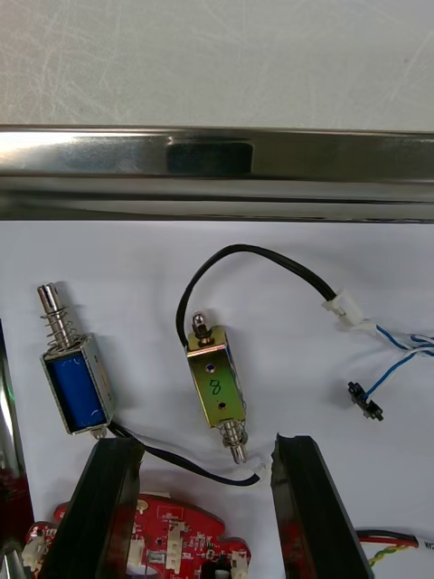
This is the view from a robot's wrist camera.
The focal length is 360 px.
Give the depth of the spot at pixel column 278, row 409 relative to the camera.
13.8 centimetres

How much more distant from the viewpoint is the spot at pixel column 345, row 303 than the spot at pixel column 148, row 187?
3.2 centimetres

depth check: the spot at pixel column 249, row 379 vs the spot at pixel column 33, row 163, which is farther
the spot at pixel column 249, row 379

